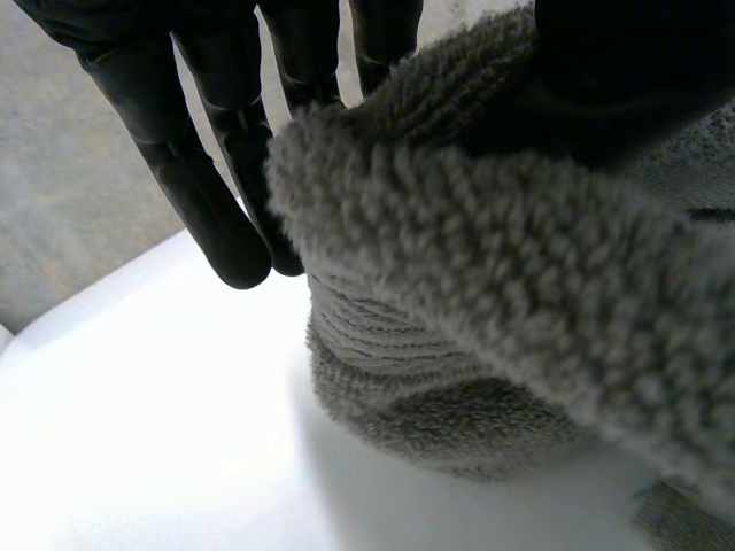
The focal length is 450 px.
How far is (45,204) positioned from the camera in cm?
58.2

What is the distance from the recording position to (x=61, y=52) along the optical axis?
1.727 feet

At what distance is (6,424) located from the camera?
36.8cm

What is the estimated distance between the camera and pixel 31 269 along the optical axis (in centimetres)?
60.6

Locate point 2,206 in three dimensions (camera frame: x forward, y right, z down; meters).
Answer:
(0.568, -0.465, -0.093)

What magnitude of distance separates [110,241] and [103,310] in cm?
16.6

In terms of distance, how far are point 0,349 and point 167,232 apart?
25.2cm

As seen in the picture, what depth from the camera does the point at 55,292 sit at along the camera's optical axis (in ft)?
2.05

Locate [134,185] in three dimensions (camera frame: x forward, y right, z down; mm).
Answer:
(606, -316, -127)

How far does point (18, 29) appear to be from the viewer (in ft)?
1.67

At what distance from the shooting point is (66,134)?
0.56 m

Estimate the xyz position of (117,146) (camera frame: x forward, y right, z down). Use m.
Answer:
(0.582, -0.326, -0.173)

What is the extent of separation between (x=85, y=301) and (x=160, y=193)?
0.563ft

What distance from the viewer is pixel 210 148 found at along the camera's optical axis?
61.5 centimetres

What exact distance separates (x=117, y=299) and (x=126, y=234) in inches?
6.17

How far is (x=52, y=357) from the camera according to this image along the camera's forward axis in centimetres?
45.4

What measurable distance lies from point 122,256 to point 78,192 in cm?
10.0

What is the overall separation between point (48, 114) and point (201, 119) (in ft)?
0.58
